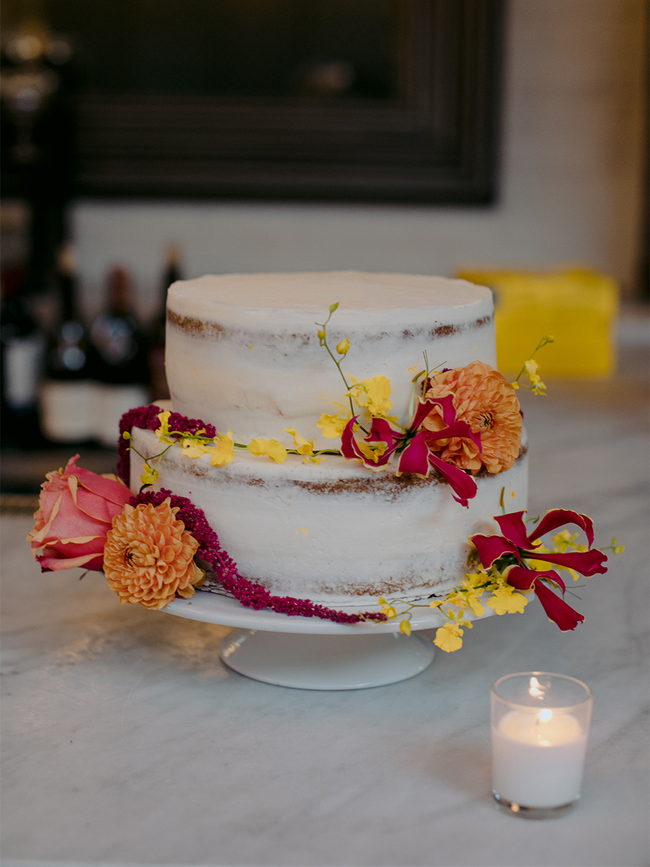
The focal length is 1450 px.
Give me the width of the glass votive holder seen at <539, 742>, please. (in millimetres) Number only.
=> 52
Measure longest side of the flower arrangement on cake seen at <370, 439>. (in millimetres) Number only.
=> 359
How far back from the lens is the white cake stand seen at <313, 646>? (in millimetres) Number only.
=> 962
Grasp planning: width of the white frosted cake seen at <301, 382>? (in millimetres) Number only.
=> 242
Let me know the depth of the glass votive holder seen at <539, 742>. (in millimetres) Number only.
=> 792
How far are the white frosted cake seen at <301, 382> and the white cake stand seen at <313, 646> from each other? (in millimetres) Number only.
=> 186
